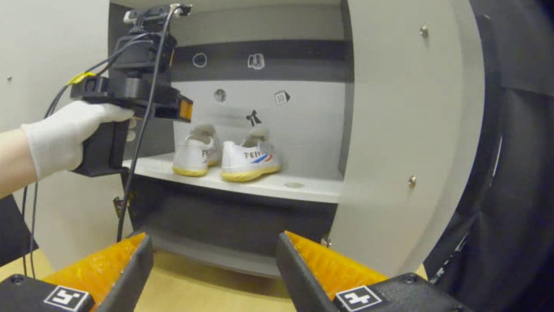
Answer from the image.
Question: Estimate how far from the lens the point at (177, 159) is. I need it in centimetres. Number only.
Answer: 43.4

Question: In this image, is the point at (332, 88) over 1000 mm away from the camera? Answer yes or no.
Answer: No.

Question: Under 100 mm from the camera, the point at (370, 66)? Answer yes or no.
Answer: No.

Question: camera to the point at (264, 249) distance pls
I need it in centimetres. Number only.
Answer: 52.4

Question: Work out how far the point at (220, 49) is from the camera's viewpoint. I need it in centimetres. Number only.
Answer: 59.9

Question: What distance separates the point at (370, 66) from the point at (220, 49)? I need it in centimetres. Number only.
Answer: 49.0

